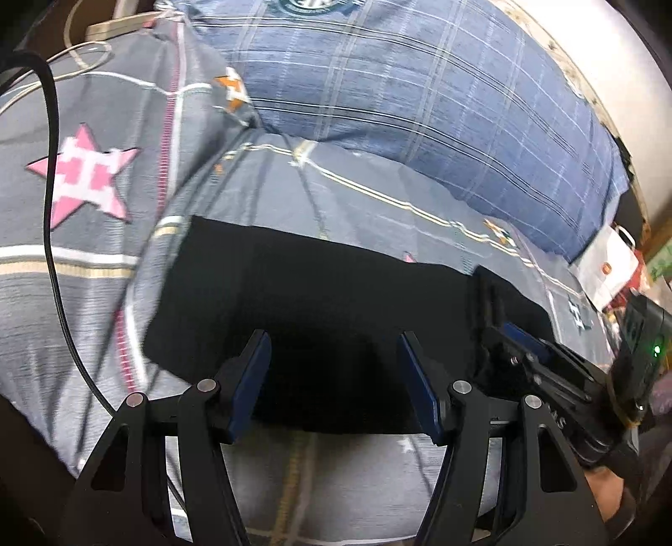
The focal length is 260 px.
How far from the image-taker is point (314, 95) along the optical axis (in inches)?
13.43

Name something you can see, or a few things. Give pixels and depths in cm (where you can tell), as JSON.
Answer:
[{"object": "white cable", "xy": [85, 69]}, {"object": "blue plaid pillow", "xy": [441, 95], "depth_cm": 34.0}, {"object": "grey patterned bedspread", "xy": [104, 234]}, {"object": "black pants", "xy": [319, 311], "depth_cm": 16.5}, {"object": "white bag", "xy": [610, 268]}, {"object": "black cable", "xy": [48, 202]}]

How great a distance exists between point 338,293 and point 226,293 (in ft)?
0.243

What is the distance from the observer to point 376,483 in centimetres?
13.7

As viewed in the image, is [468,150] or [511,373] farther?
[468,150]

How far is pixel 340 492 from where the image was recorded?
128 millimetres

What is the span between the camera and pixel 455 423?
63 millimetres

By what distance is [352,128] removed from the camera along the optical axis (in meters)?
0.383

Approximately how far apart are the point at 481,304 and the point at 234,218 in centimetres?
24.0

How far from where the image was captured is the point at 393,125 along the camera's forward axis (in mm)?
376

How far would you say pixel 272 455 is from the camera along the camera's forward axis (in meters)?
0.132

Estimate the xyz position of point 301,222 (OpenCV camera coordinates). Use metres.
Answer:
(-0.031, -0.052, 0.249)

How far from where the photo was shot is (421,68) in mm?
312

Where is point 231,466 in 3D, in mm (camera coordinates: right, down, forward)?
(-63, 118, 119)

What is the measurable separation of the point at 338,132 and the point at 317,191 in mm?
182

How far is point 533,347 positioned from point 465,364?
67 millimetres

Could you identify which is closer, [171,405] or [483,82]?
[171,405]
